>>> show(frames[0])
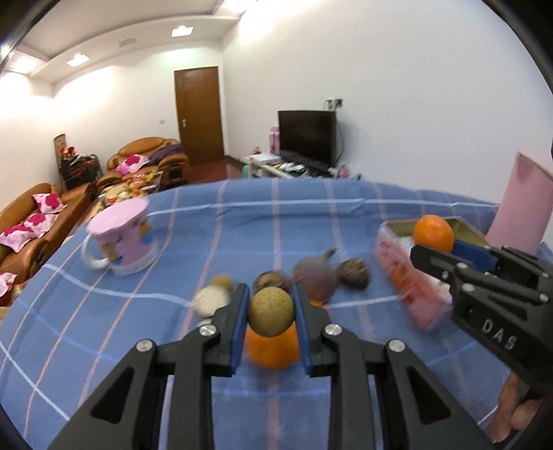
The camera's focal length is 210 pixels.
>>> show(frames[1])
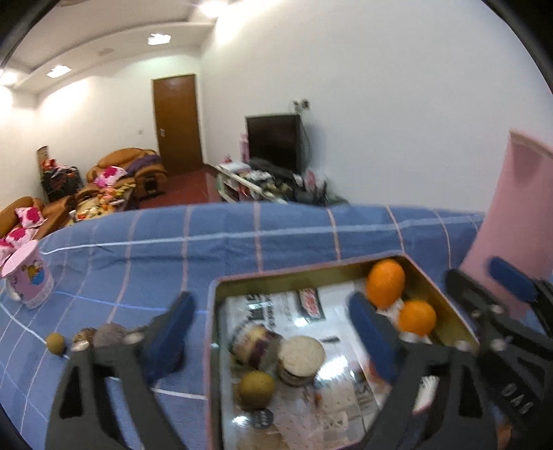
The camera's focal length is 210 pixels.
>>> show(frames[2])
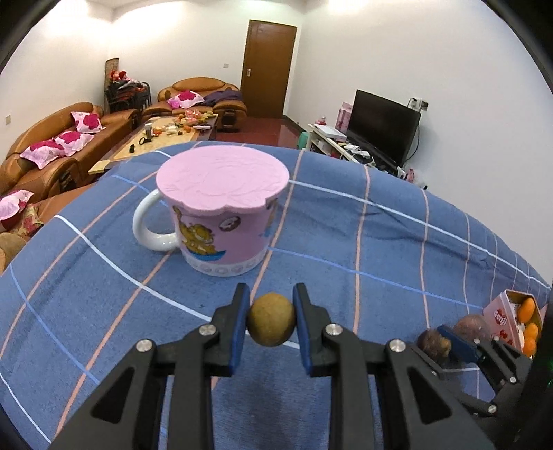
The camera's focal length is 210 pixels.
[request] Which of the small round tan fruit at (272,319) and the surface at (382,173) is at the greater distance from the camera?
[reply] The surface at (382,173)
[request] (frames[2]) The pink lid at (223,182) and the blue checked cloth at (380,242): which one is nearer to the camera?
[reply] The pink lid
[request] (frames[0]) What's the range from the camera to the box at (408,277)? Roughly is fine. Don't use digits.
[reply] Nineteen centimetres
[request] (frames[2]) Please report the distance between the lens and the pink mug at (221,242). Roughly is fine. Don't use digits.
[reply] Fifteen centimetres
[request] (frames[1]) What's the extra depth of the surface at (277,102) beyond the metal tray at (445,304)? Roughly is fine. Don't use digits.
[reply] One hundred forty-seven centimetres
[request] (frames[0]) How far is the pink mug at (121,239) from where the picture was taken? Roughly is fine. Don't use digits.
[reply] Twenty-three centimetres
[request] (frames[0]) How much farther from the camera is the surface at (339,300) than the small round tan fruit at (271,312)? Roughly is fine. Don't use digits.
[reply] Eleven centimetres
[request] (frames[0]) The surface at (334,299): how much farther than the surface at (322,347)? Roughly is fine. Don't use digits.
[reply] Fourteen centimetres
